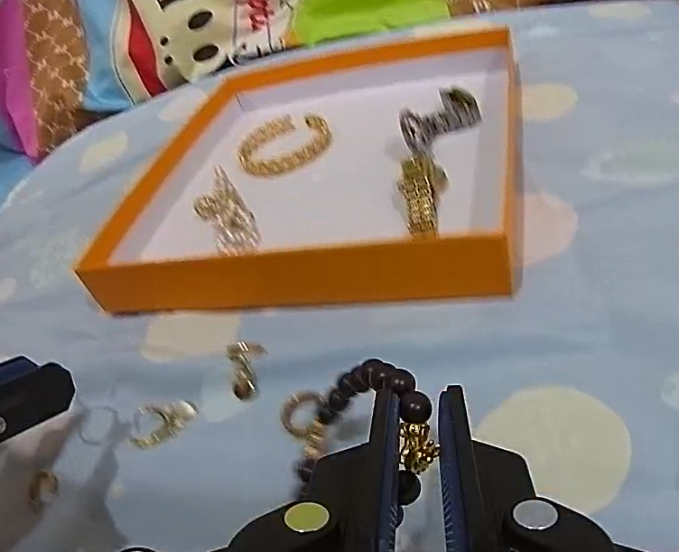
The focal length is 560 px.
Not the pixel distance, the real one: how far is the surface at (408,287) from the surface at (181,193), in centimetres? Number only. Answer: 19.1
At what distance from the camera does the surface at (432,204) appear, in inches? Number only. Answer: 9.7
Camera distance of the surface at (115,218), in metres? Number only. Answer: 0.288
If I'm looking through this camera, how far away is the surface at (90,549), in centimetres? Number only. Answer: 17.9
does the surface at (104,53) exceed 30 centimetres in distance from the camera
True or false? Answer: True.
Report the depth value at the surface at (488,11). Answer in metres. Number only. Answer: 0.452
